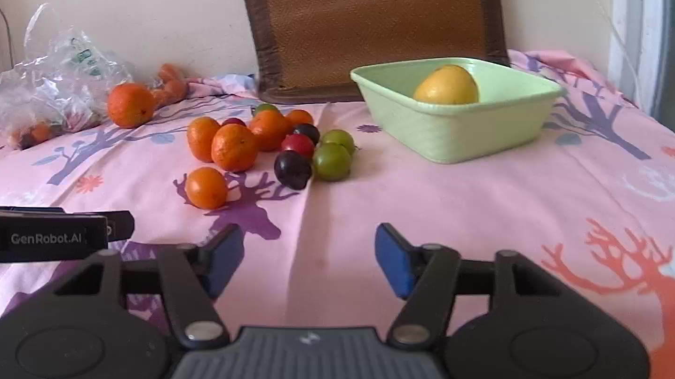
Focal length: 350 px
the pink tree-and-deer printed cloth seen at x=596, y=199 depth estimate ... 18.8cm
range the pink tree-and-deer printed cloth seen at x=596, y=199 to the big orange seen at x=235, y=146 ... 28.2cm
the big orange seen at x=235, y=146 est. width ... 3.8cm
